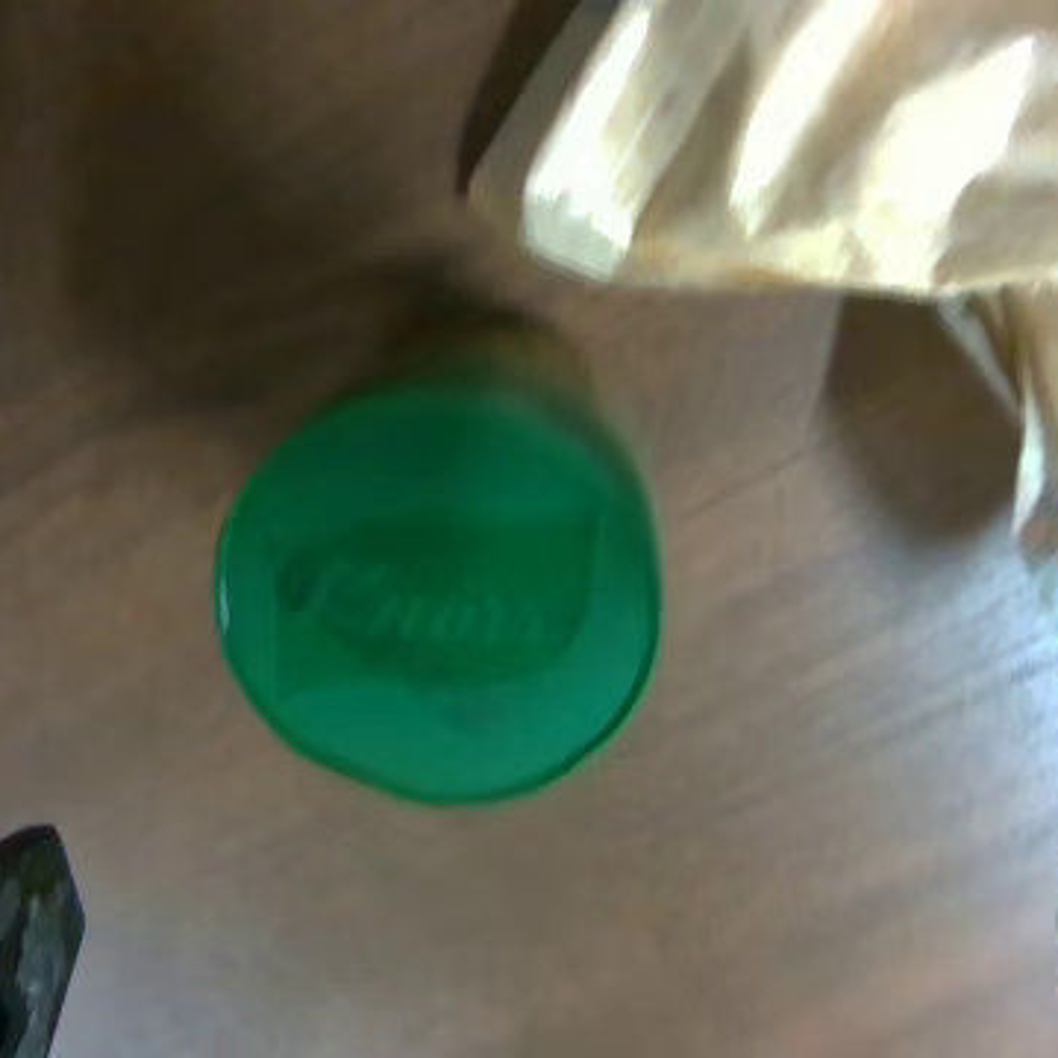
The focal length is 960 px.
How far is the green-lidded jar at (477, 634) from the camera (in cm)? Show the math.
Physical size ≈ 6.4 cm
Edges: (326, 408), (566, 768)
Size in the image = √((566 − 326)² + (768 − 408)²) = 433 px
Depth = focal length × physical size / size in the image = 960 × 6.4 / 433 = 14.2 cm
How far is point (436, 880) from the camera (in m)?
0.25
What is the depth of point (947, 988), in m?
0.26
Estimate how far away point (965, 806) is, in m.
0.24
